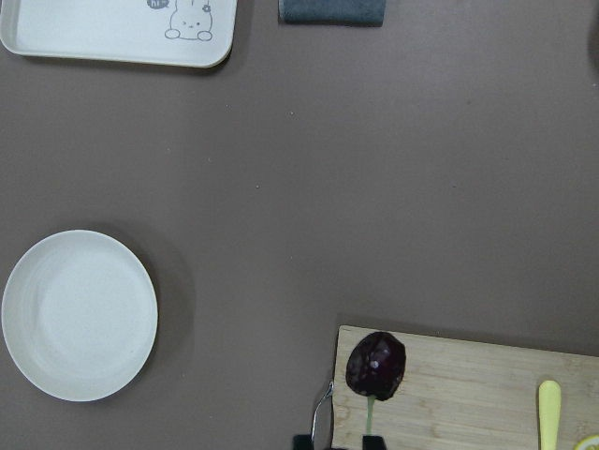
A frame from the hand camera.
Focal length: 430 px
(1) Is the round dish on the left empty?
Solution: Yes, it's empty.
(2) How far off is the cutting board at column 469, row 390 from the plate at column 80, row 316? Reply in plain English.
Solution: 459 millimeters
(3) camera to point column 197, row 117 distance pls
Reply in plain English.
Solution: It's roughly 525 millimeters from the lens.
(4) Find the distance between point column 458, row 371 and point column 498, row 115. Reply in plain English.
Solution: It's about 284 millimeters.
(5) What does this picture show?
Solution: A grey-brown tabletop seen from above, with a white round dish, a white tray, a folded dark cloth, and a wooden board with a dark, shiny, roundish item and a yellow handle on it.
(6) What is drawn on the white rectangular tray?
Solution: A cute cartoon animal
